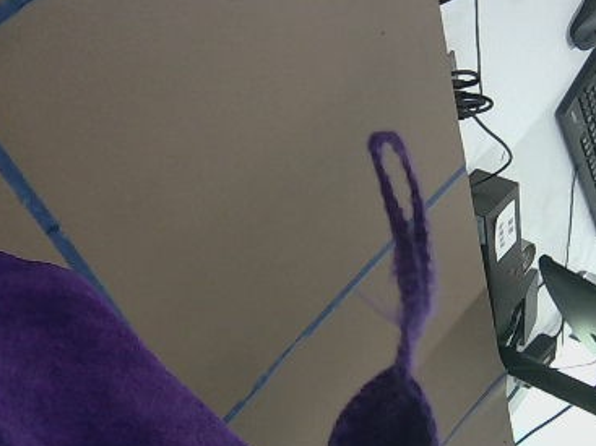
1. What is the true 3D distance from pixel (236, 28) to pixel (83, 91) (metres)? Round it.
It comes to 0.12 m.
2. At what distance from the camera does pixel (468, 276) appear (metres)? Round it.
Its depth is about 0.92 m.
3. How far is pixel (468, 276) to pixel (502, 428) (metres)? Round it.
Approximately 0.38 m.
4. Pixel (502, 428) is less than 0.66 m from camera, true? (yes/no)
No.
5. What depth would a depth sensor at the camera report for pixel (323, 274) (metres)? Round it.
About 0.71 m from the camera.
